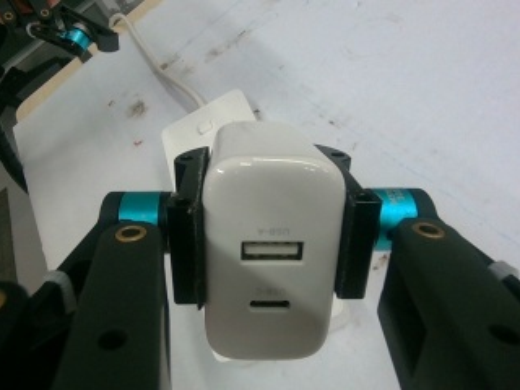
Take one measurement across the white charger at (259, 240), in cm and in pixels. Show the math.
Real span ≈ 3.3 cm
Edge pixels: (207, 240), (338, 240)
Span in pixels = 338 - 207 = 131 px
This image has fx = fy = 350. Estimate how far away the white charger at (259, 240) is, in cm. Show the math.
Depth = focal length × real span / span in pixels = 350 × 3.3 / 131 = 8.8 cm
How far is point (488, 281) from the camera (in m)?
0.062
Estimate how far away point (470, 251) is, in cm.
7.1
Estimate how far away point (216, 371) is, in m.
0.238
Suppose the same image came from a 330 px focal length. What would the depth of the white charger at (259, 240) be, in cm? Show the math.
Depth = focal length × real span / span in pixels = 330 × 3.3 / 131 = 8.3 cm
